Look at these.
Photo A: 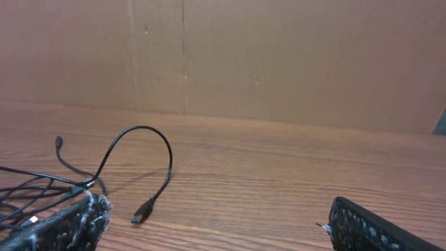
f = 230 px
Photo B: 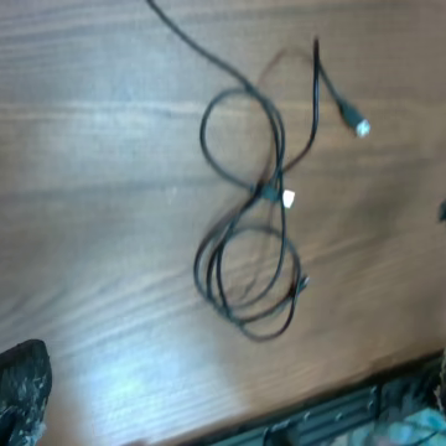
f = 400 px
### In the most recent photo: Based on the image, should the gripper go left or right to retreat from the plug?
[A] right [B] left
[B] left

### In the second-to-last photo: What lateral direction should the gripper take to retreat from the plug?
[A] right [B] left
[A] right

